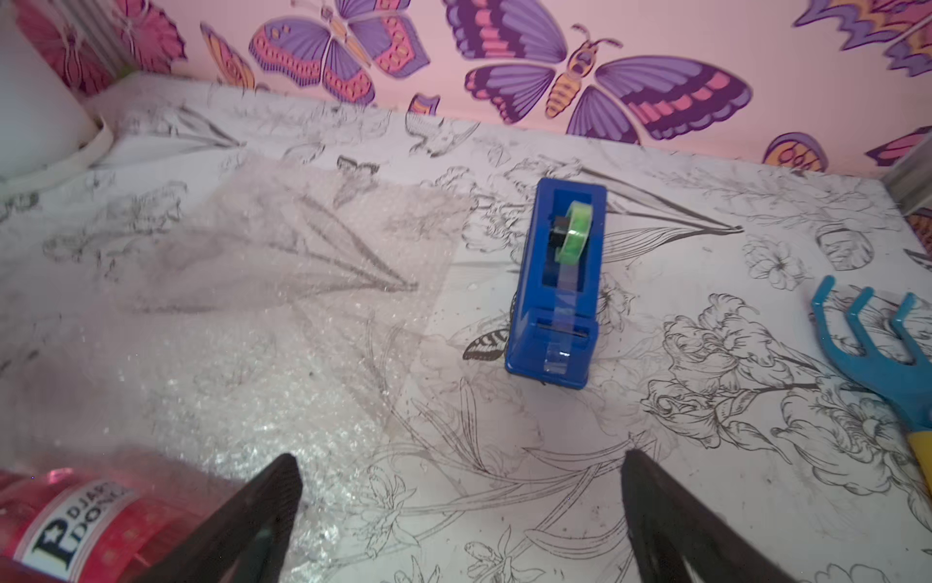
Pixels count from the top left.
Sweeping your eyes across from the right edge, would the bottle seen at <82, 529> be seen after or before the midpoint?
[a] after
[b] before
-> [a] after
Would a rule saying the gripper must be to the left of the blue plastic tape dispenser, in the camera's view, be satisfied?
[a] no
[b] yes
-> [b] yes
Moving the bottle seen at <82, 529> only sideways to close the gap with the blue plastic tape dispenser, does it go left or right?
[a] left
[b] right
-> [b] right
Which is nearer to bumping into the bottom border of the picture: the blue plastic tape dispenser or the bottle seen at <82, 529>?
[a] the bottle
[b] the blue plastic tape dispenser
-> [a] the bottle
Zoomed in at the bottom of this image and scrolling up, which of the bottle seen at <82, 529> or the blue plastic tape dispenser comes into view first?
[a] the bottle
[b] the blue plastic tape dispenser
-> [a] the bottle
